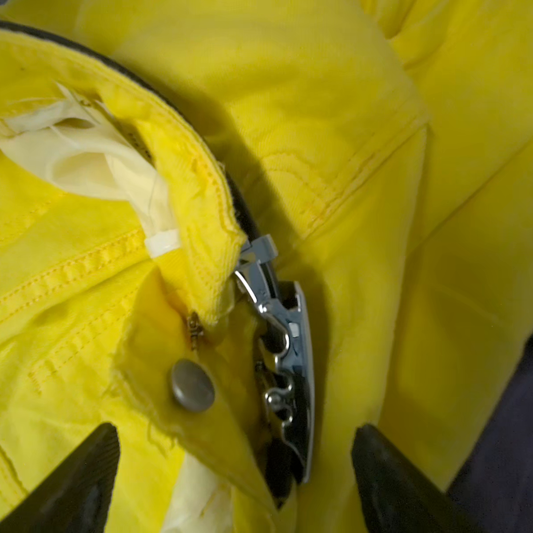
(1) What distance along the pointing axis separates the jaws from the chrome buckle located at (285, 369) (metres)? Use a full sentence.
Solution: Counting only the direction the gripper points, the chrome buckle located at (285, 369) is ahead of the jaw tips by 0.013 metres.
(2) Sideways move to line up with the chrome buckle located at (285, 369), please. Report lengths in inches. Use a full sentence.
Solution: To be in line with the chrome buckle located at (285, 369), the fingertips should slide 0.5 inches to the right.
